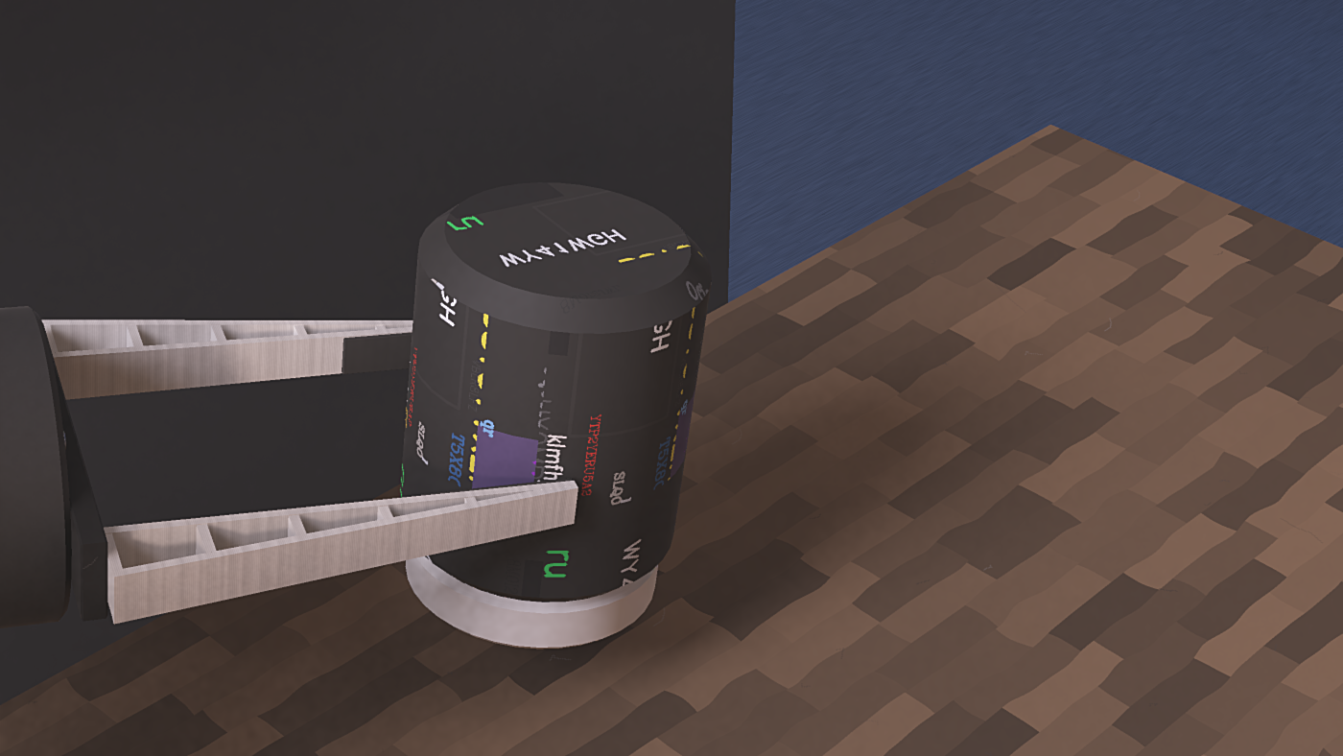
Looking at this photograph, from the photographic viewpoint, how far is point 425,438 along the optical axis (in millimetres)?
580

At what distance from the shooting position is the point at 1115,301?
79.7 cm

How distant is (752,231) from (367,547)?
1631 mm

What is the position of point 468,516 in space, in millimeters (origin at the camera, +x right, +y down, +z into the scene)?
(-48, 33, 550)

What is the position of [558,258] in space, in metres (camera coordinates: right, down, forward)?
(-0.028, -0.029, 0.564)

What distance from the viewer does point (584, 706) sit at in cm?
62.7

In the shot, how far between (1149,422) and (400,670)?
257 mm

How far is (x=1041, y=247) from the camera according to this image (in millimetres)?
826

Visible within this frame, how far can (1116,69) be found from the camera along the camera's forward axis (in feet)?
7.976

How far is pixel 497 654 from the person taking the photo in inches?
25.37

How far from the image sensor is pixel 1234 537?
0.690m

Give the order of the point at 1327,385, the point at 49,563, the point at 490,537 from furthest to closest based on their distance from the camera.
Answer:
1. the point at 1327,385
2. the point at 490,537
3. the point at 49,563

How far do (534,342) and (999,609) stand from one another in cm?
18.6

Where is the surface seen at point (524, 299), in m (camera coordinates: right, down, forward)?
(-0.035, -0.019, 0.548)

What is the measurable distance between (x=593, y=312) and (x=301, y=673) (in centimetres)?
15.6

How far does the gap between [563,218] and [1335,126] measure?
6.217 feet

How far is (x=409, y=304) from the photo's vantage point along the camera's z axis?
947mm

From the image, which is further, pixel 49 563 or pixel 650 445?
pixel 650 445

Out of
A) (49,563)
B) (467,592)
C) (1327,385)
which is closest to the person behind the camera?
(49,563)

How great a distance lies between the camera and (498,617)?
593 mm

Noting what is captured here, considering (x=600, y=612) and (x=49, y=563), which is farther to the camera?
(x=600, y=612)

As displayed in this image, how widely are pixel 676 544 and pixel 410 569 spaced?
0.334 feet

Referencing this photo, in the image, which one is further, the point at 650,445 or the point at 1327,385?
the point at 1327,385
